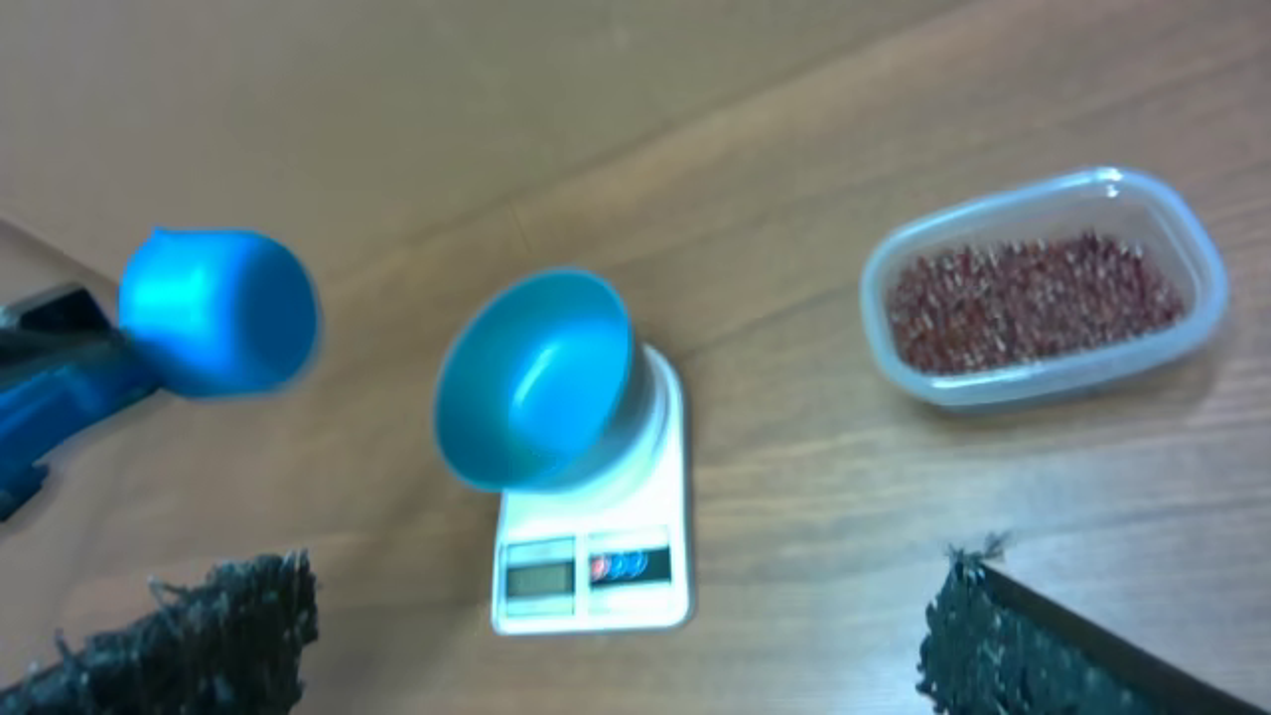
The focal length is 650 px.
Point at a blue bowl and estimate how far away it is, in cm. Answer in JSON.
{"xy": [541, 386], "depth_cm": 52.1}
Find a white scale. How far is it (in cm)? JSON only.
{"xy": [592, 539], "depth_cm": 45.3}
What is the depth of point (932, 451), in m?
0.39
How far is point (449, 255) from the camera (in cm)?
75.8
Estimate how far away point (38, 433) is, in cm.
25.6
